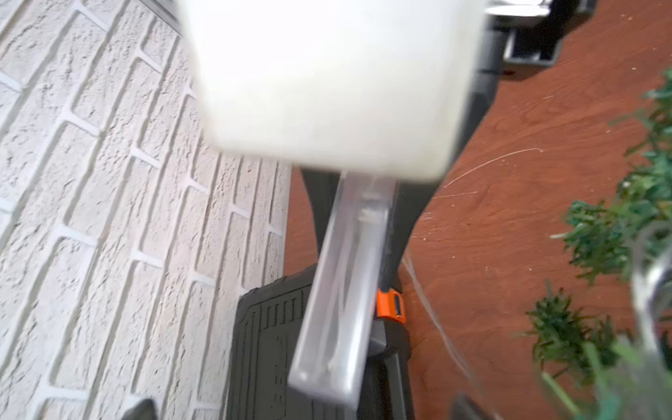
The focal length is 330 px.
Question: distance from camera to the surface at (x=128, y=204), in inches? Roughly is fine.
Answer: 18 in

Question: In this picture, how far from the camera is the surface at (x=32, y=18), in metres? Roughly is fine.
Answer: 0.41 m

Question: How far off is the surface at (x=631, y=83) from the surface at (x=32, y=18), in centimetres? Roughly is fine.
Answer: 74 cm

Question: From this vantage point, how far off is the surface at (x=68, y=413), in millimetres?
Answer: 336 mm

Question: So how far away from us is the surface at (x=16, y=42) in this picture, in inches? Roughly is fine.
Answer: 15 in

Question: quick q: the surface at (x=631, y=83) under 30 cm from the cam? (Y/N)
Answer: N

